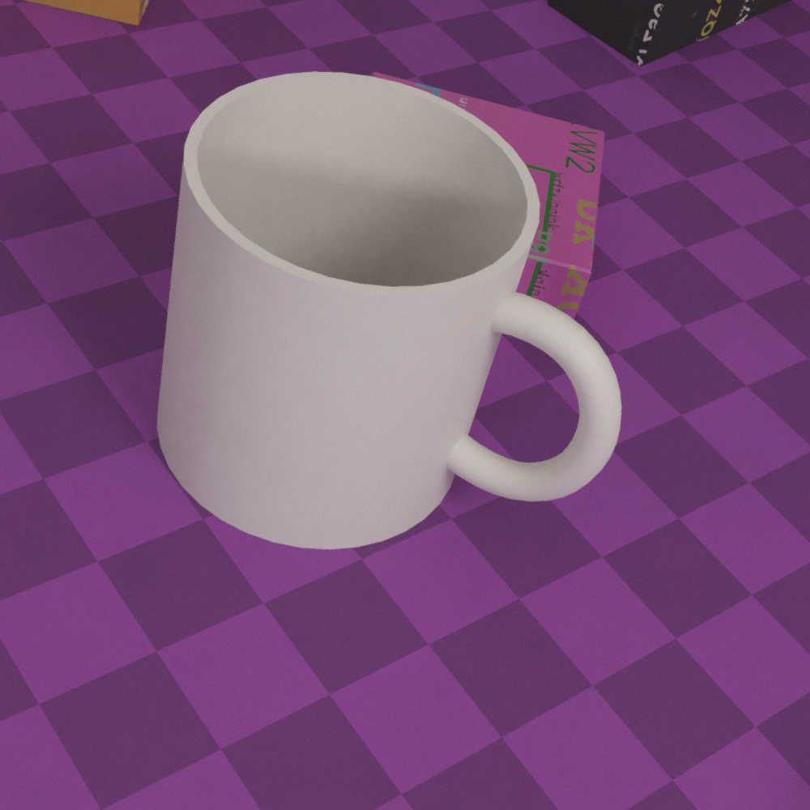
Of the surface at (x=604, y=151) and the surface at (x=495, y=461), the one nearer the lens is the surface at (x=495, y=461).
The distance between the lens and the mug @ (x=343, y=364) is 31.1 centimeters.
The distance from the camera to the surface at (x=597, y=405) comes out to 32.2 centimeters.
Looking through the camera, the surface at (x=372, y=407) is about 32.2 centimeters away.
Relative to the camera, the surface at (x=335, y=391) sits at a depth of 31.7 centimeters.
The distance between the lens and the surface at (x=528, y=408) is 40.9 centimeters.
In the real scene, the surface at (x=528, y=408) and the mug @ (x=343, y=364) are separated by 11.1 centimeters, point to point.
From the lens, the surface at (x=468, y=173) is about 35.7 centimeters away.
